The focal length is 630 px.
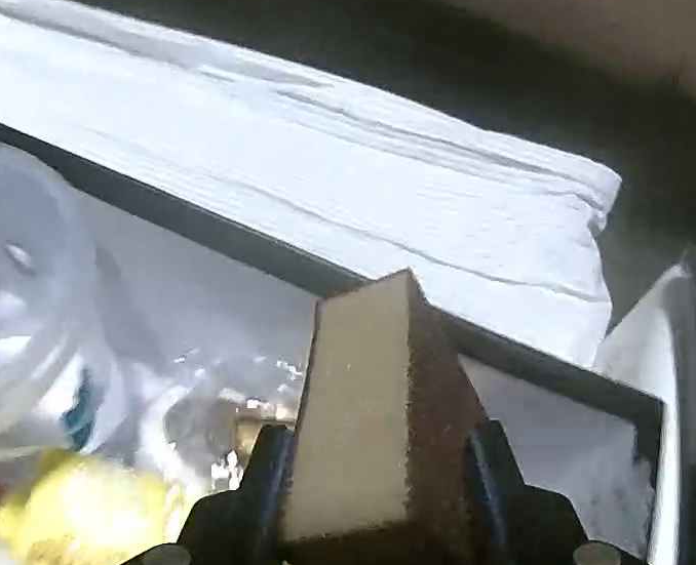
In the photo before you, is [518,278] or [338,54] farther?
[338,54]

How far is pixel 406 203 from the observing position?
357mm

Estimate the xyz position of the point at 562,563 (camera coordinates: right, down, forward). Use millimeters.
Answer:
(29, 39, 77)

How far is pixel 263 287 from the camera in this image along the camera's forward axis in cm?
20.6

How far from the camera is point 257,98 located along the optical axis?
15.50 inches

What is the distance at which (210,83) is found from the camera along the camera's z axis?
39.9cm

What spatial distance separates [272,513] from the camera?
97 mm

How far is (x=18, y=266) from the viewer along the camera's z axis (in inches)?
7.21

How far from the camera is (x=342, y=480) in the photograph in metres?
0.10

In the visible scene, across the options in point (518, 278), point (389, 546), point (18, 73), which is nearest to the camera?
point (389, 546)

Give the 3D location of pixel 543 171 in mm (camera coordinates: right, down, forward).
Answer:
(117, -67, 365)

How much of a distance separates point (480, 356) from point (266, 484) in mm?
109

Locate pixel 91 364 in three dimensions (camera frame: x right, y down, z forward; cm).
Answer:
(-7.6, 2.4, 17.6)

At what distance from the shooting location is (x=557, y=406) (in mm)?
189

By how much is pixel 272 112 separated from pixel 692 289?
10.65 inches

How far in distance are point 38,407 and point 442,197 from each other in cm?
25.6

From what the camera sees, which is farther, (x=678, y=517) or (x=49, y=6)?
(x=49, y=6)

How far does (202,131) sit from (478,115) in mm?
575

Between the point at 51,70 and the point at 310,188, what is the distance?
0.690 ft

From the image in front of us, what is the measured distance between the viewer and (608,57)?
759 mm

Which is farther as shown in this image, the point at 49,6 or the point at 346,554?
the point at 49,6

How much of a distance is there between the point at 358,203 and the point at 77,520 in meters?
0.23

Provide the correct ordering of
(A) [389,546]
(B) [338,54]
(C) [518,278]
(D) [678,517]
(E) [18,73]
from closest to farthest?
(A) [389,546], (D) [678,517], (C) [518,278], (E) [18,73], (B) [338,54]
